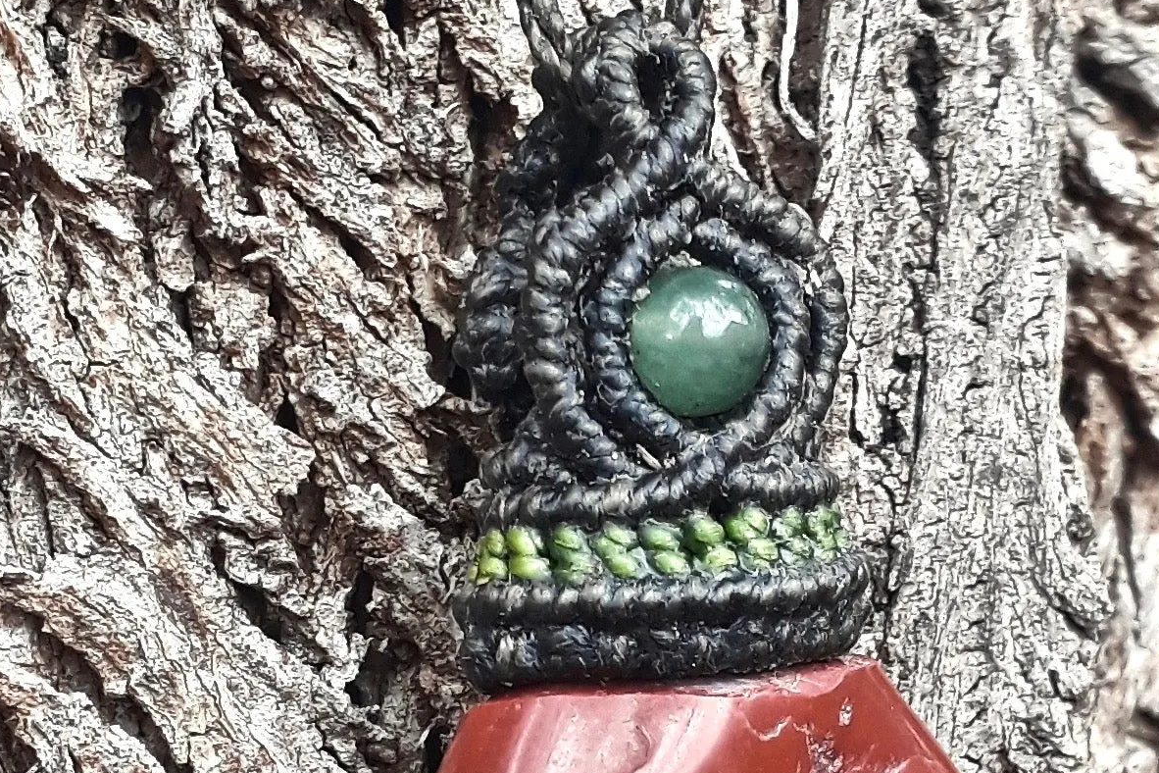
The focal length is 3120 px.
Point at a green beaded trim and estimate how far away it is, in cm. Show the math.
Pixel: (657, 548)
Endpoints: (472, 560), (842, 536)
Apparent size = √((842 − 472)² + (560 − 536)²) = 371 px
Real size ≈ 1.6 cm
Depth = focal length × real size ÷ apparent size = 3120 × 1.6 ÷ 371 = 13.5 cm
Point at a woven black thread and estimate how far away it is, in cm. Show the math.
Pixel: (599, 411)
Endpoints: (618, 17), (667, 672)
Apparent size = √((667 − 618)² + (672 − 17)²) = 657 px
Real size ≈ 2.9 cm
Depth = focal length × real size ÷ apparent size = 3120 × 2.9 ÷ 657 = 13.8 cm
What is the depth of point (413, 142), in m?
0.14
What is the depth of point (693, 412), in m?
0.14
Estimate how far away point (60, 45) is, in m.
0.14
